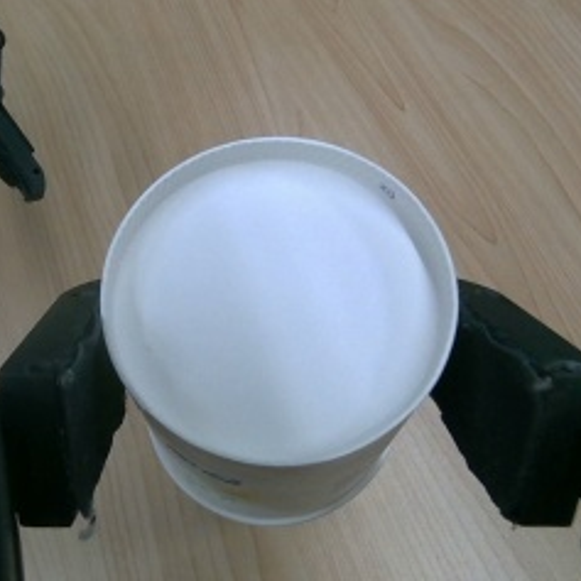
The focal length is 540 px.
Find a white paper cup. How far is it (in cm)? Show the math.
Location: (280, 278)
Endpoints: (132, 396), (445, 244)
Span in the image = sqrt((445 - 132)**2 + (396 - 244)**2) = 348 px
Actual span ~ 5.1 cm
Distance from the camera = focal length * actual span / span in the image = 540 * 5.1 / 348 = 7.9 cm
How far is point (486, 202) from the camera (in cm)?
29.1
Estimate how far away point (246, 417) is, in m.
0.072
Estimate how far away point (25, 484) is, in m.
0.070
